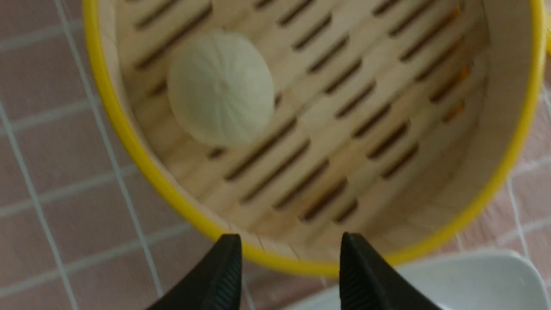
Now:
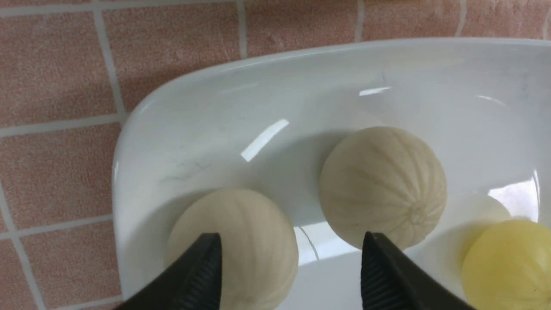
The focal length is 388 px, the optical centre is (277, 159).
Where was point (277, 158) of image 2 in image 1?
out of view
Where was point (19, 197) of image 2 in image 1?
out of view
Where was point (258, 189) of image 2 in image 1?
out of view
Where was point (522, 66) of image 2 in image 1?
[427, 258]
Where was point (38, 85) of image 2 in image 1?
out of view
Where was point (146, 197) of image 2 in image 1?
out of view
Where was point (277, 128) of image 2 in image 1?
out of view
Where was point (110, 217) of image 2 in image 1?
out of view
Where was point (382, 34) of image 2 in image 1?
hidden
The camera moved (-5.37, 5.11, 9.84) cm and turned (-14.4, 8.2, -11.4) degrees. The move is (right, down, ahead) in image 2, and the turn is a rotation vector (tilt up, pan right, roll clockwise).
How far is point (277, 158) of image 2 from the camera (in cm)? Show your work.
In image 1: out of view, so can't triangulate
Depth: about 16.3 cm
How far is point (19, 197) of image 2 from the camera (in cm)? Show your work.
In image 1: out of view, so can't triangulate
Depth: about 14.6 cm
